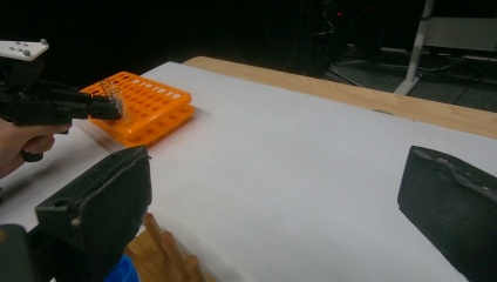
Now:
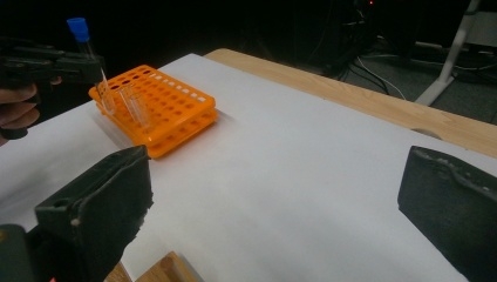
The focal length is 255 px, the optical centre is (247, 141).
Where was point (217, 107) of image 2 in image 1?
[194, 104]
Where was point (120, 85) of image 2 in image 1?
[100, 90]
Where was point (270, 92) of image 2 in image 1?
[243, 88]
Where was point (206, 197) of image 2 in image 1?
[185, 180]
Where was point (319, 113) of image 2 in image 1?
[288, 102]
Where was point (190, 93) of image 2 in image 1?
[167, 92]
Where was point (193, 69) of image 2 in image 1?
[171, 75]
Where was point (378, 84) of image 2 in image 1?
hidden
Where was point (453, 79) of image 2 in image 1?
[418, 79]
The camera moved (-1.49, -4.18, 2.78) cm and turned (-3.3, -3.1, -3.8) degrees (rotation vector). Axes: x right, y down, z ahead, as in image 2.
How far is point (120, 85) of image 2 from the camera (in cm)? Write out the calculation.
Match in image 1: (100, 90)
Lens distortion: small
Corrected for the turn = (100, 90) rotated by (3.3, 3.1, 3.8) degrees = (120, 67)
Disparity in y = 67 − 85 = -18 px
Pixels from centre = 67 − 141 = -74 px
Depth = (focal length × move down − pixels from centre × move ahead) / disparity = (255 × (-4.18) − (-74) × 2.78) / (-18) = (-1065.9 − (-205.72)) / (-18) = -860.18 / (-18) = 47.8 cm
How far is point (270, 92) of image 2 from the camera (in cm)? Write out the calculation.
Match in image 1: (243, 88)
Lens distortion: small
Corrected for the turn = (243, 88) rotated by (3.3, 3.1, 3.8) degrees = (261, 73)
Disparity in y = 73 − 92 = -19 px
Pixels from centre = 73 − 141 = -68 px
Depth = (focal length × move down − pixels from centre × move ahead) / disparity = (255 × (-4.18) − (-68) × 2.78) / (-19) = (-1065.9 − (-189.04)) / (-19) = -876.86 / (-19) = 46.2 cm
